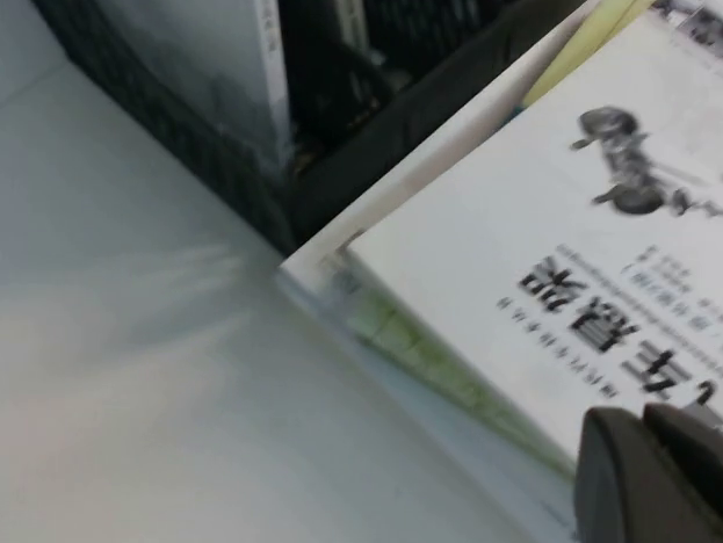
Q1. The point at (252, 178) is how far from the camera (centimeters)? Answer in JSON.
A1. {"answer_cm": 37.2}

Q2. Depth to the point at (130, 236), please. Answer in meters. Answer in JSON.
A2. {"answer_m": 0.457}

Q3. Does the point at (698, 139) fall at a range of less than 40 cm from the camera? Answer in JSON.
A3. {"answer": true}

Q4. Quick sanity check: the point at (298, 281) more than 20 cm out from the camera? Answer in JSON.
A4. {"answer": true}

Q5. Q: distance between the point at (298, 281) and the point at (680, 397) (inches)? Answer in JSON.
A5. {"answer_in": 7.6}

